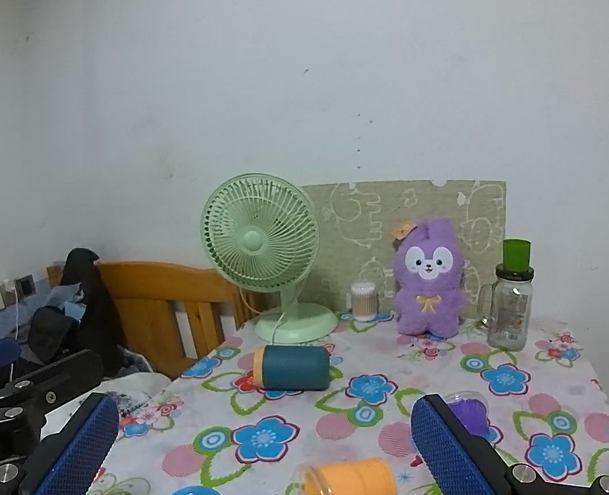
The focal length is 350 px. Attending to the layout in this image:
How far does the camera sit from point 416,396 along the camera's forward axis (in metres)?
0.453

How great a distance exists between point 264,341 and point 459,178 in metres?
0.509

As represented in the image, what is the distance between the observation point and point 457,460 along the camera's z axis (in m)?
0.077

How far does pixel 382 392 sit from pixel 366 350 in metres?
0.135

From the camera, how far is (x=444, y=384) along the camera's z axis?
474 millimetres

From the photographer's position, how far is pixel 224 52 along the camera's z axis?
0.755 m

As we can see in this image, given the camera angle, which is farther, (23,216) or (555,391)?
(23,216)

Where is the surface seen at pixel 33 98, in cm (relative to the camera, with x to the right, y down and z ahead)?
(-107.0, -67.2, 104.5)

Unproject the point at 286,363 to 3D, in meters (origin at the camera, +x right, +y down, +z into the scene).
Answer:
(-0.025, 0.168, 0.498)

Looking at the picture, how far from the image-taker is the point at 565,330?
1.848ft

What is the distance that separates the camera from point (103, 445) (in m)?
0.081

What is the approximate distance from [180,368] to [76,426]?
1033mm

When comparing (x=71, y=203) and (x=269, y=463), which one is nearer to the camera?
(x=269, y=463)

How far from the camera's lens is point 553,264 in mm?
603

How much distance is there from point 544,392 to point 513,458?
0.507 ft

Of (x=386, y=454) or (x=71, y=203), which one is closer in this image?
(x=386, y=454)

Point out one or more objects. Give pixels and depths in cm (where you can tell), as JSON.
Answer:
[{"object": "purple toy", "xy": [428, 282], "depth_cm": 61.8}, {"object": "jar", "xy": [510, 317], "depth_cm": 52.2}, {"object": "orange cup", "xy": [353, 483], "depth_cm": 25.1}, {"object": "counter", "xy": [572, 409]}]

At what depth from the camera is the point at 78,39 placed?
0.902 metres
